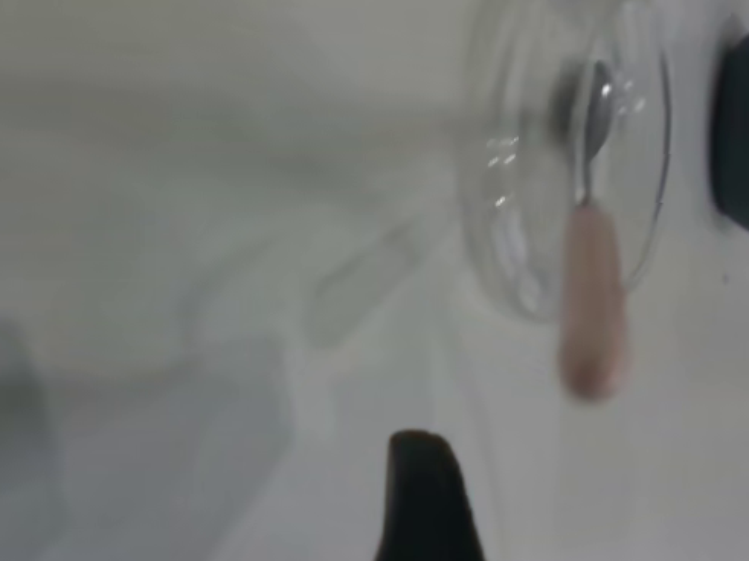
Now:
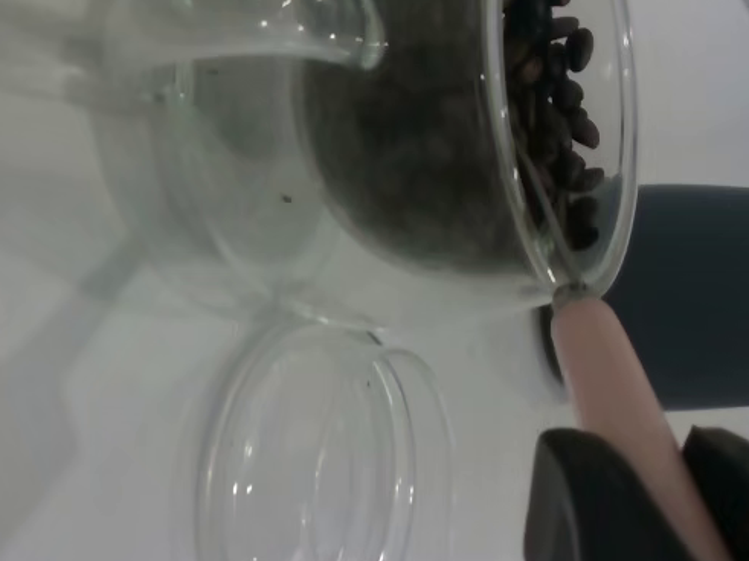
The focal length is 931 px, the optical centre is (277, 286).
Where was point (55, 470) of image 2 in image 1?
[382, 52]
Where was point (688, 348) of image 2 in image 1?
out of view
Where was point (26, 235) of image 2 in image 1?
out of view
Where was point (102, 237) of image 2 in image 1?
out of view
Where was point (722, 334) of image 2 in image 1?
out of view
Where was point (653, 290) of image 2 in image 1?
out of view
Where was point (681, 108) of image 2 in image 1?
out of view
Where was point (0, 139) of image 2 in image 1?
out of view
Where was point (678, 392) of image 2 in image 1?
out of view
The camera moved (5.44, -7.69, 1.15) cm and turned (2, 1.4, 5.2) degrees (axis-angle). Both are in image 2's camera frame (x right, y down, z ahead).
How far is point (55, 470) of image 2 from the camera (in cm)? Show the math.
Same point in image 1: (382, 52)
Lens distortion: small
Without the rotation = (382, 52) rotated by (-2, -1.4, -5.2) degrees = (338, 79)
Shift in y = 79 − 470 = -391 px
Pixels from centre = 79 − 286 = -207 px
Depth = (focal length × move down − pixels from centre × move ahead) / shift = (931 × (-7.69) − (-207) × 1.15) / (-391) = (-7159.39 − (-238.05)) / (-391) = -6921.34 / (-391) = 17.7 cm
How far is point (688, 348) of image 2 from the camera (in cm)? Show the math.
Same point in image 1: out of view, so can't triangulate
Estimated depth ≈ 34.2 cm
